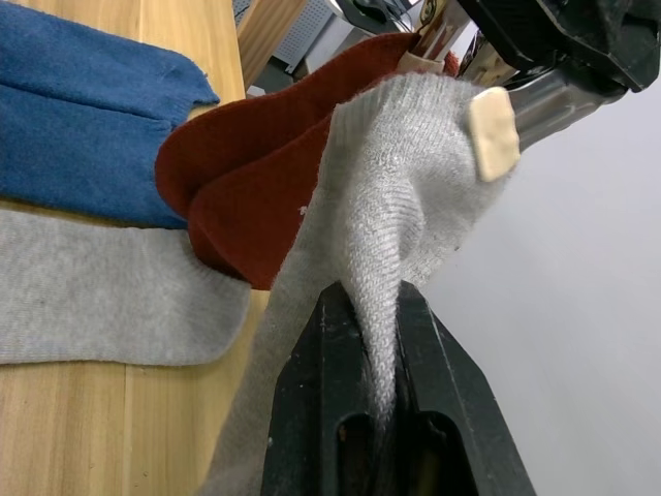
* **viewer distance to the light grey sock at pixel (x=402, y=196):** 86 mm
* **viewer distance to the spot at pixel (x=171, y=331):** 261 mm
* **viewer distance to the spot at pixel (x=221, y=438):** 119 mm
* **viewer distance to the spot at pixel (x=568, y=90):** 106 mm
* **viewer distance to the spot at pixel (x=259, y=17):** 475 mm
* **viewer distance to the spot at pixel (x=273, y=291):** 118 mm
